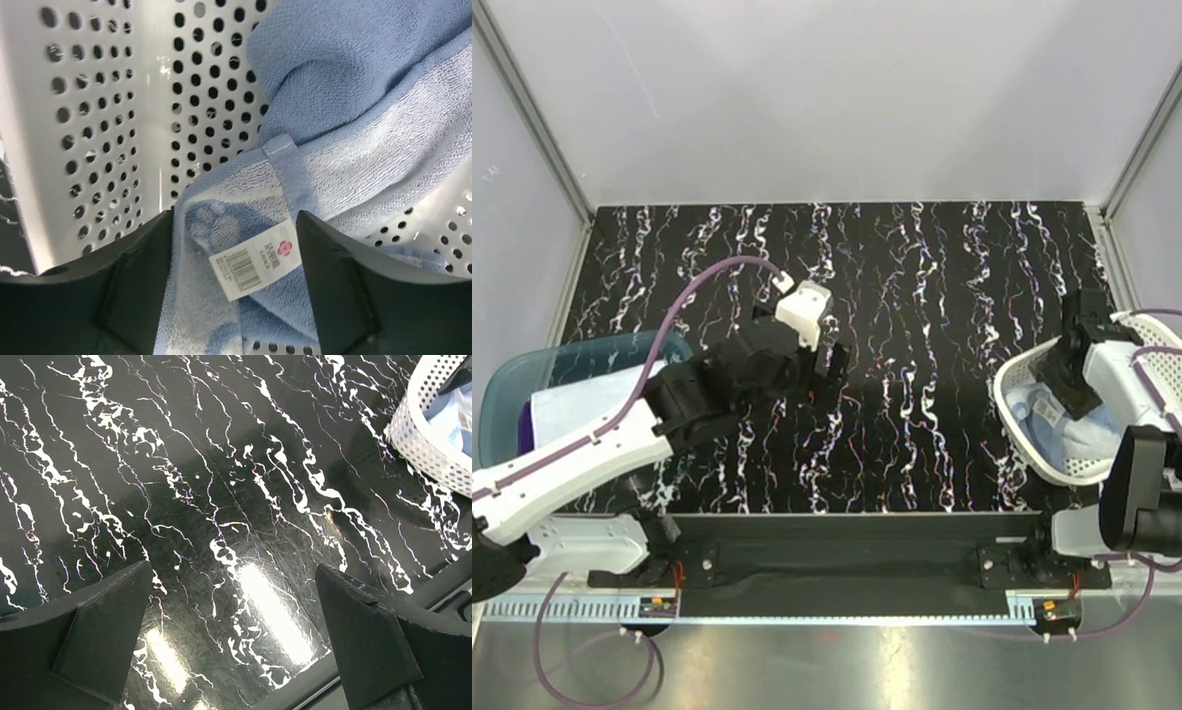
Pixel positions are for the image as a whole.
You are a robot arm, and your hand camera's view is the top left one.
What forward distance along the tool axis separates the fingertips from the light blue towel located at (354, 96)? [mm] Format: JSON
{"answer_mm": 51}

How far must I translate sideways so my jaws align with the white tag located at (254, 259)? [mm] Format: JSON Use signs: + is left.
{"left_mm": -11}

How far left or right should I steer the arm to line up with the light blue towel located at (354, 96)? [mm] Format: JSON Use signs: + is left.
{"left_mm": -63}

